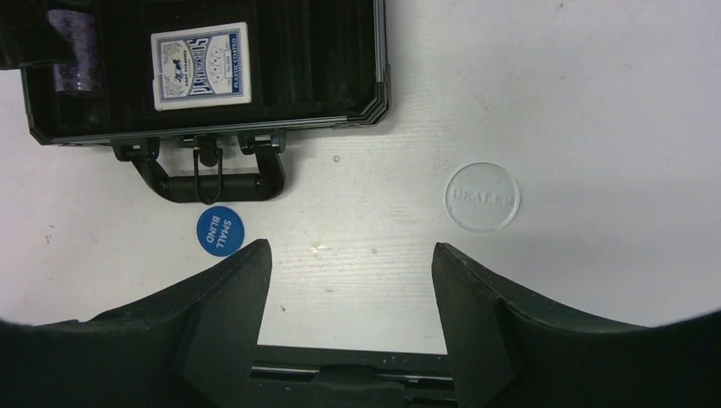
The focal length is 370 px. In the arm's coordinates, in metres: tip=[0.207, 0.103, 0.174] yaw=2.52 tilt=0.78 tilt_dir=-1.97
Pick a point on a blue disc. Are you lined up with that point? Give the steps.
Blue disc: pixel (221, 231)
Spot straight below the gripper: (395, 203)
Error right in the picture: about -0.165 m
Error up in the picture: about -0.031 m
Picture right, in the arm's axes = (cos(yaw), sin(yaw)) = (cos(2.52), sin(2.52)) = (-0.813, 0.582)
Picture up, in the arm's axes = (-sin(yaw), cos(yaw)) = (-0.582, -0.813)
Move = error right * picture right + error up * picture up = -0.165 * (-0.813, 0.582) + (-0.031) * (-0.582, -0.813) = (0.152, -0.071) m
Goal = tip + move = (0.207, 0.103) + (0.152, -0.071) = (0.359, 0.032) m
Distance to move = sqrt(0.152^2 + (-0.071)^2) = 0.168 m
Lined up (within 0.02 m)? 0.168 >= 0.02, so no
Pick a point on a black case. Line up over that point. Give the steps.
Black case: pixel (319, 64)
Spot straight below the gripper: (395, 203)
Error right in the picture: about -0.060 m
Error up in the picture: about 0.113 m
Picture right, in the arm's axes = (cos(yaw), sin(yaw)) = (cos(2.52), sin(2.52)) = (-0.813, 0.582)
Picture up, in the arm's axes = (-sin(yaw), cos(yaw)) = (-0.582, -0.813)
Move = error right * picture right + error up * picture up = -0.060 * (-0.813, 0.582) + 0.113 * (-0.582, -0.813) = (-0.017, -0.127) m
Goal = tip + move = (0.207, 0.103) + (-0.017, -0.127) = (0.190, -0.024) m
Distance to move = sqrt((-0.017)^2 + (-0.127)^2) = 0.128 m
Lined up to begin with (within 0.02 m)? 0.128 >= 0.02, so no
